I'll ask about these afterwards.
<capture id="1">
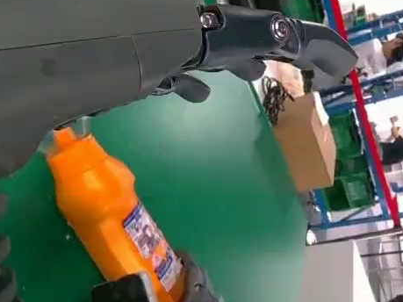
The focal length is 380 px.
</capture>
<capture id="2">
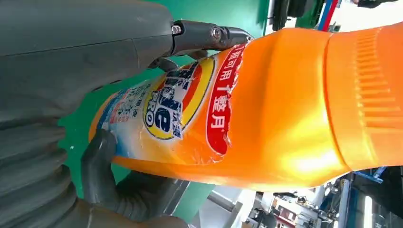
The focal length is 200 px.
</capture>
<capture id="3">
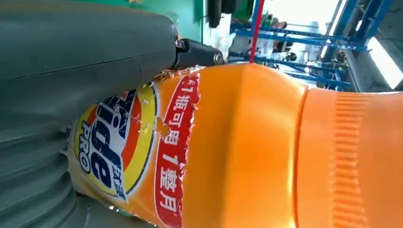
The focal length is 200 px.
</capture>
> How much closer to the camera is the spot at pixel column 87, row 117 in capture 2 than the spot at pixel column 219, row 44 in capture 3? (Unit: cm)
80.8
